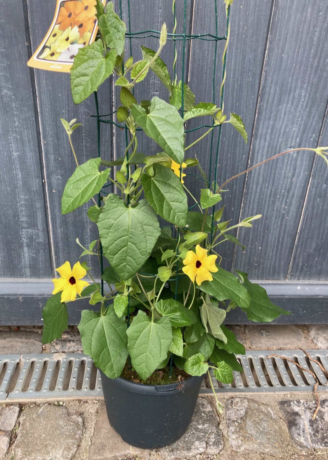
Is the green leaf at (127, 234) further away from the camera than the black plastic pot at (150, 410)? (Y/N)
N
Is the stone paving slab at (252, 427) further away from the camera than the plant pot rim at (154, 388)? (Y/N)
Y
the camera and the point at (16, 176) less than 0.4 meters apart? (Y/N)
N
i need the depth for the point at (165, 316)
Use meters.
0.680 meters.
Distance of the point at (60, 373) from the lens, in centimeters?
95.7 centimeters, roughly.
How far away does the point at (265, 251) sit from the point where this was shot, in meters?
That's 1.037 meters.
